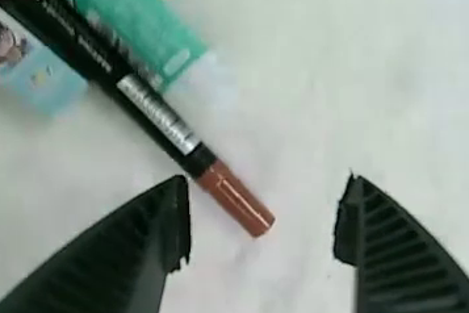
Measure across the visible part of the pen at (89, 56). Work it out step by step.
Physical span ≈ 1.2 cm
Edge pixels: (76, 70), (105, 40)
Span in pixels = √((105 - 76)² + (70 - 40)²) = 42 px
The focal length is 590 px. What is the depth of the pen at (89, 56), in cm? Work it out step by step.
Depth = focal length × physical span / span in pixels = 590 × 1.2 / 42 = 16.9 cm
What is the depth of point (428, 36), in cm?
18.1
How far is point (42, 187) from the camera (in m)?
0.173
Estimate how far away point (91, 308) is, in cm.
9.2
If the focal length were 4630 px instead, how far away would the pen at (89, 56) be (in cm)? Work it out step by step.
Depth = focal length × physical span / span in pixels = 4630 × 1.2 / 42 = 132.3 cm
